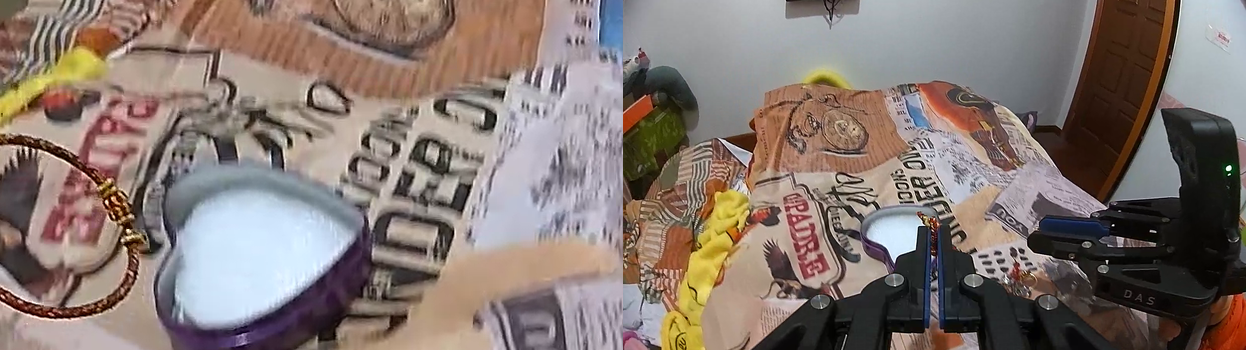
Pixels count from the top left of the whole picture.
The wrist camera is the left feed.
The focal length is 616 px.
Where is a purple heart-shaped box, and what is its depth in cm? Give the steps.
Pixel: (264, 264)
Endpoints: (159, 266), (371, 266)
Apparent size = 371 - 159 = 212 px
Real size ≈ 9.6 cm
Distance from the camera = focal length × real size / apparent size = 616 × 9.6 / 212 = 27.9 cm
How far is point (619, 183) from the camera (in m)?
0.309
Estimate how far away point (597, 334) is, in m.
0.220
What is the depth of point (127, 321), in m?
0.295
